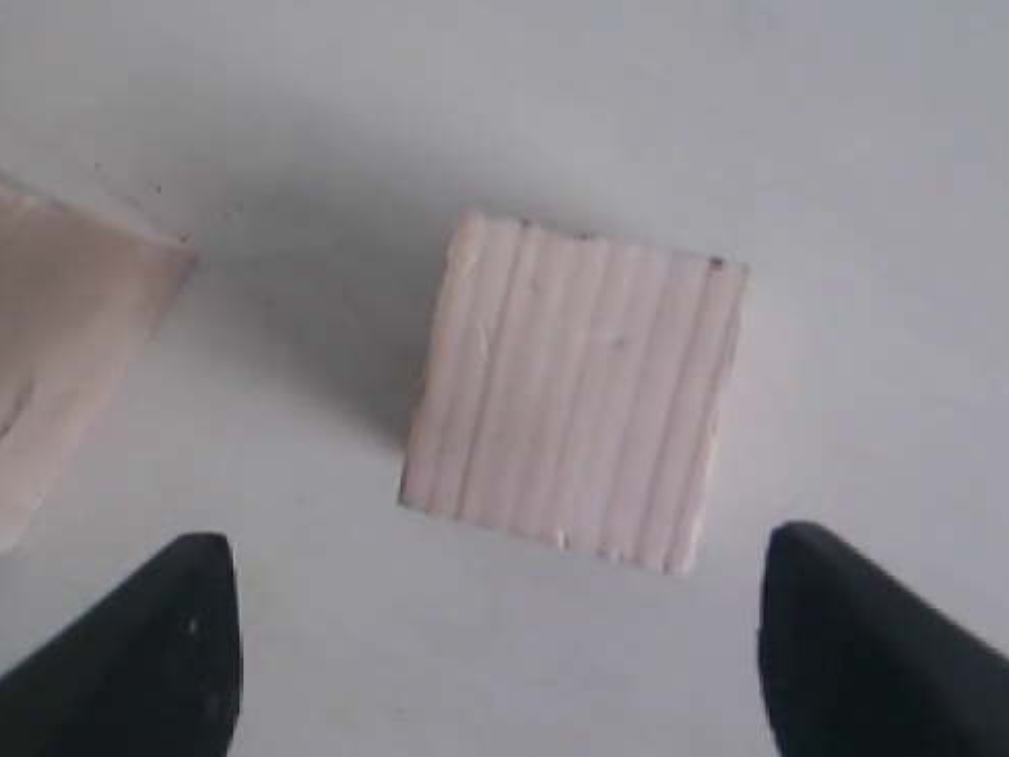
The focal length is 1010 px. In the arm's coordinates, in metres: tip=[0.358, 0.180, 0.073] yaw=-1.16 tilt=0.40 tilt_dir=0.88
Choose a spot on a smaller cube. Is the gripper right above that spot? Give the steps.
Smaller cube: at (578, 388)
Where the gripper would land: (542, 535)
Gap right in the picture ≈ 0.006 m
Gap up in the picture ≈ 0.024 m
Picture right, in the arm's axes = (cos(yaw), sin(yaw)) = (cos(-1.16), sin(-1.16)) = (0.399, -0.917)
Picture up, in the arm's axes = (-sin(yaw), cos(yaw)) = (0.917, 0.399)
Move = gap right × picture right + gap up × picture up = 0.006 × (0.399, -0.917) + 0.024 × (0.917, 0.399) = (0.024, 0.004) m
Target = tip + move = (0.358, 0.180) + (0.024, 0.004) = (0.382, 0.184) m
Distance to move = √(0.024² + 0.004²) = 0.024 m
Lined up (within 0.02 m)? 0.024 ≥ 0.02, so no
